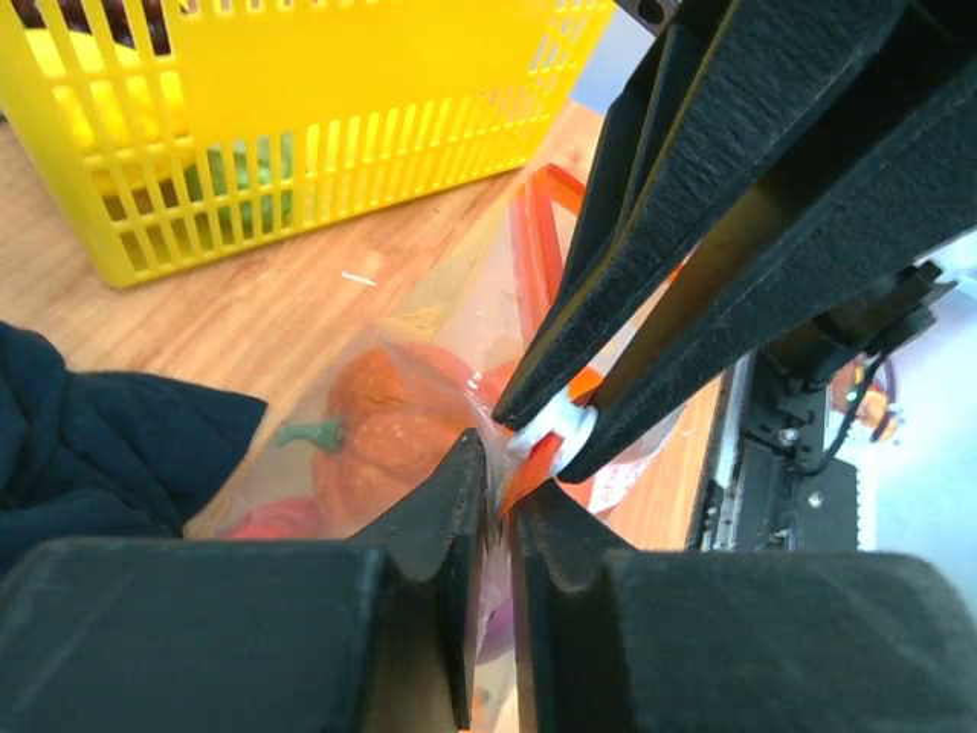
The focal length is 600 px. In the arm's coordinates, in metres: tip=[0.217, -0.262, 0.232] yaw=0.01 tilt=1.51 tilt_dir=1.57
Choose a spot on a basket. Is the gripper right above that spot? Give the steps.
Basket: pixel (202, 133)
Where the gripper would land: (495, 446)
Gap right in the image ≈ -0.149 m
Gap up in the image ≈ 0.216 m
Image right, in the arm's axes = (cos(yaw), sin(yaw)) = (cos(0.01), sin(0.01)) = (1.000, 0.010)
Image up, in the arm's axes = (-sin(yaw), cos(yaw)) = (-0.010, 1.000)
Move = gap right × image right + gap up × image up = -0.149 × (1.000, 0.010) + 0.216 × (-0.010, 1.000) = (-0.151, 0.215) m
Goal = tip + move = (0.217, -0.262) + (-0.151, 0.215) = (0.066, -0.047) m
Length of the move = √((-0.151)² + 0.215²) = 0.263 m
Lined up (within 0.02 m)? 0.263 ≥ 0.02, so no
